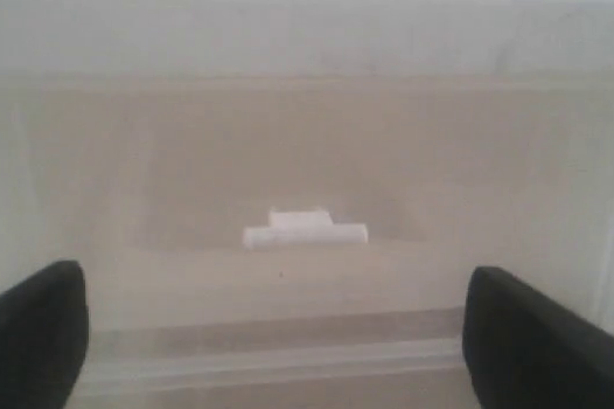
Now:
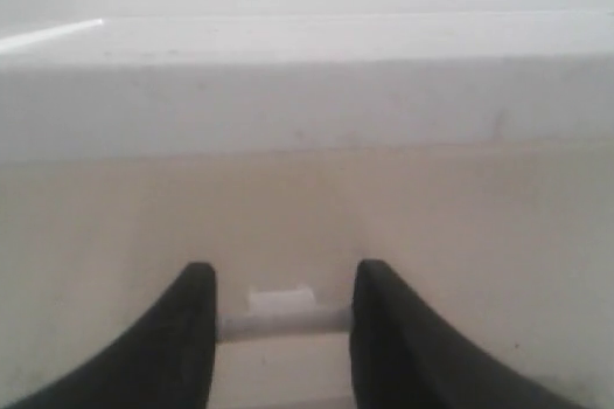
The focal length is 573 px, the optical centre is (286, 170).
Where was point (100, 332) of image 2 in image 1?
[132, 246]
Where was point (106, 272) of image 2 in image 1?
[140, 189]
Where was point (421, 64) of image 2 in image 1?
out of view
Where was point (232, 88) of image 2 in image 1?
[265, 13]
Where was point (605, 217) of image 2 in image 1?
[593, 152]
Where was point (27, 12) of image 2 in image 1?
out of view
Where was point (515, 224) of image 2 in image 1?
[512, 156]
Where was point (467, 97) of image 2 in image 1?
[475, 31]
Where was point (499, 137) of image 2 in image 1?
[501, 70]
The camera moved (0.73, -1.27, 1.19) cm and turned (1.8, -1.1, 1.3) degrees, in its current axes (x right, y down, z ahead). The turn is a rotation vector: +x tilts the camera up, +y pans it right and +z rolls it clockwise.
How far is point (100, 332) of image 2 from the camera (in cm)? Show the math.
In image 1: (132, 246)
Lens distortion: small
Without the rotation = (132, 246) rotated by (-1.8, 1.1, -1.3) degrees = (145, 267)
Parallax in y = 267 - 332 = -65 px
Pixels from centre = 267 - 170 = 97 px
Depth = (focal length * move down - pixels from centre * move ahead) / parallax = (573 * (-1.27) - 97 * 1.19) / (-65) = (-727.71 - 115.43) / (-65) = -843.14 / (-65) = 13.0 cm
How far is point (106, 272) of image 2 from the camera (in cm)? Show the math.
In image 1: (140, 189)
Lens distortion: small
Without the rotation = (140, 189) rotated by (-1.8, 1.1, -1.3) degrees = (152, 210)
Parallax in y = 210 - 272 = -62 px
Pixels from centre = 210 - 170 = 40 px
Depth = (focal length * move down - pixels from centre * move ahead) / parallax = (573 * (-1.27) - 40 * 1.19) / (-62) = (-727.71 - 47.6) / (-62) = -775.31 / (-62) = 12.5 cm
